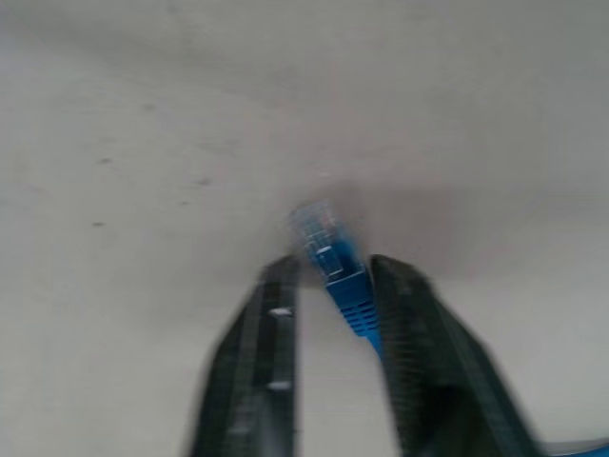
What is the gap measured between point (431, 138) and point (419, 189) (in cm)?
1.3

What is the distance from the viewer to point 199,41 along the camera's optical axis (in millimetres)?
80

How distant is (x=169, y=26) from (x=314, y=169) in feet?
0.15

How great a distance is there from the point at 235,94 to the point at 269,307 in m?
0.05

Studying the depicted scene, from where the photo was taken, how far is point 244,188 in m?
0.09

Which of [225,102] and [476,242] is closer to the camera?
[225,102]

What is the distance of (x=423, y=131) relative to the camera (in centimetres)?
9.2

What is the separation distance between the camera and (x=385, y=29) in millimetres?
83

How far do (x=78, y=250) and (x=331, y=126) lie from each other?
0.07 meters

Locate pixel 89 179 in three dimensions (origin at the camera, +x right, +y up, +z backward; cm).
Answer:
(-4.9, 1.1, -8.8)

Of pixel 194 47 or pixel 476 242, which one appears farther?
pixel 476 242

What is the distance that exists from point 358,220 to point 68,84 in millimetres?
74

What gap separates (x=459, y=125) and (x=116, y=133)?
82 mm

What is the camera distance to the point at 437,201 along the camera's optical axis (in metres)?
0.10

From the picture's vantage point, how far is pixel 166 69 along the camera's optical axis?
0.265 ft

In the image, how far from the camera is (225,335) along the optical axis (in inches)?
2.83

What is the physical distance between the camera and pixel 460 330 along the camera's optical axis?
7.2cm

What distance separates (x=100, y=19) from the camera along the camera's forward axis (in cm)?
7.4

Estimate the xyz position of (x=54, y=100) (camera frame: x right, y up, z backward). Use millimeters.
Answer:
(-53, 28, -80)

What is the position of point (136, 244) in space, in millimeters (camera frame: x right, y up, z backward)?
(-41, -4, -95)
